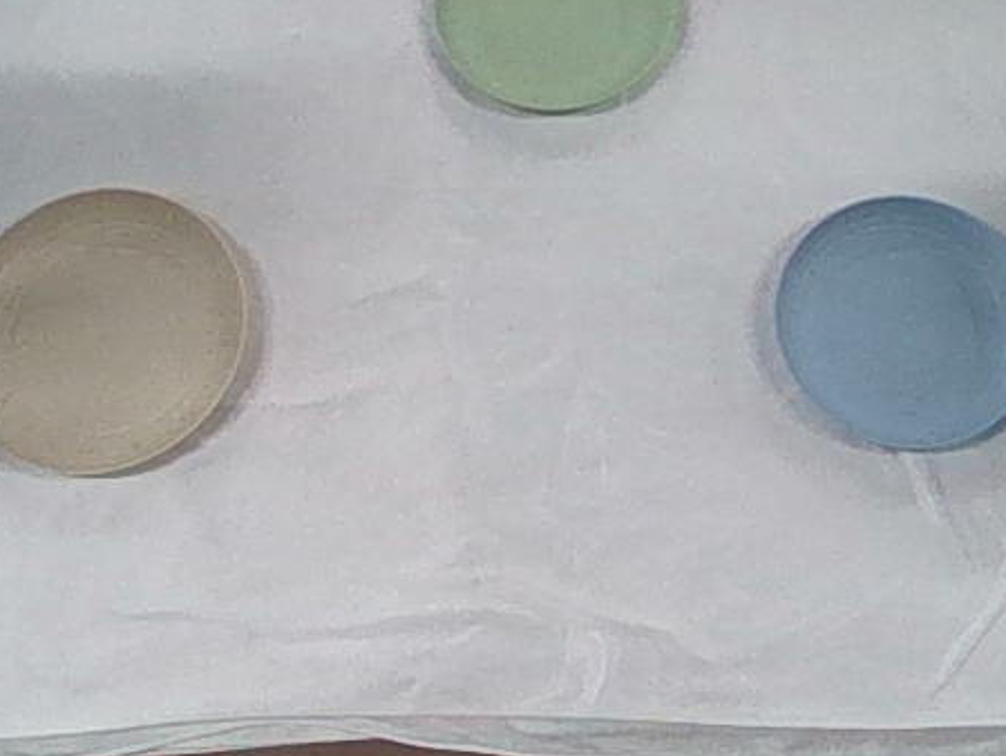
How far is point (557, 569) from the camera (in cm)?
104.7
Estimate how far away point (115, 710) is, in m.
1.016
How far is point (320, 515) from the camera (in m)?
1.066
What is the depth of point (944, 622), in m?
1.031
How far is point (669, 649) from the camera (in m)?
1.023
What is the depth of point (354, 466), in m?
1.082
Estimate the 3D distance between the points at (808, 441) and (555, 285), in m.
0.225
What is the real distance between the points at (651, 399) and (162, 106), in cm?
46.1
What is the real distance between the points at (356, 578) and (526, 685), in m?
0.142
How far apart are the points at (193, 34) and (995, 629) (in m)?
0.772
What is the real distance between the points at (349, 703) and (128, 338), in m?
0.325
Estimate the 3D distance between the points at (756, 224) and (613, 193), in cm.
11.4
